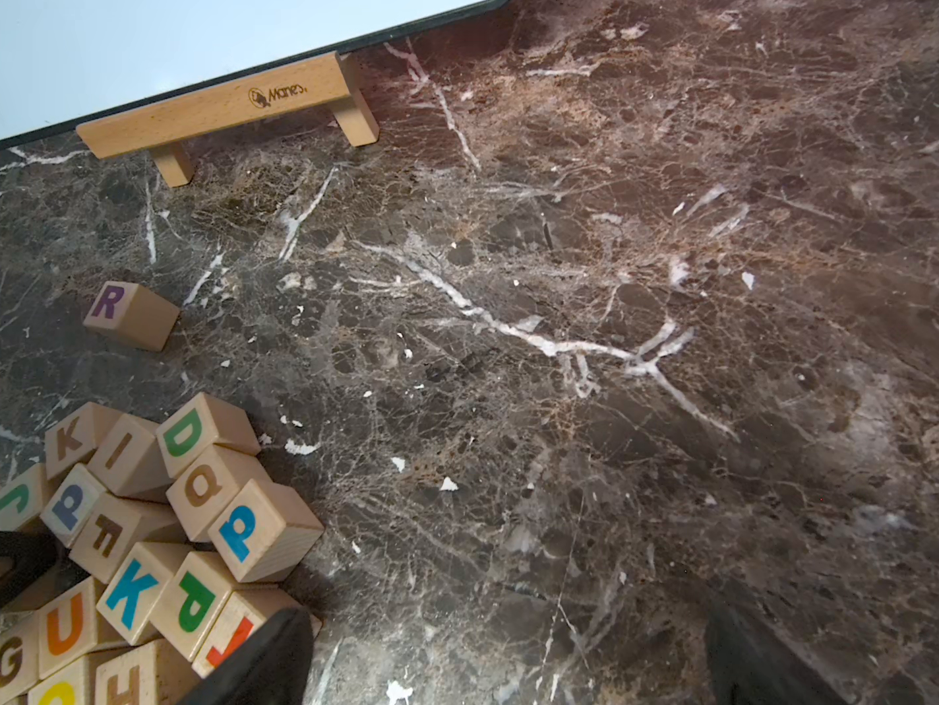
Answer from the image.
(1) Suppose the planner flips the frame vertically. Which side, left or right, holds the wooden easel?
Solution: Left.
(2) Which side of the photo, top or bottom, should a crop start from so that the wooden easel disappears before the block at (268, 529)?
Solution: Top.
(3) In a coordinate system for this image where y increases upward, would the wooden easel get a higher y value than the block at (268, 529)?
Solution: Yes.
